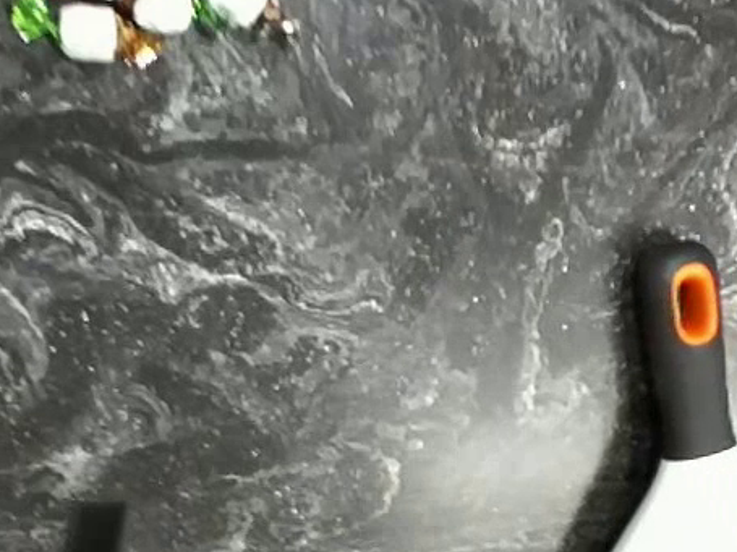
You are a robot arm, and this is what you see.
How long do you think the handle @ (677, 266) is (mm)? 107 mm
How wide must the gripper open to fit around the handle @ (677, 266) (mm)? 35 mm
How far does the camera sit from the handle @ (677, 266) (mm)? 541 mm
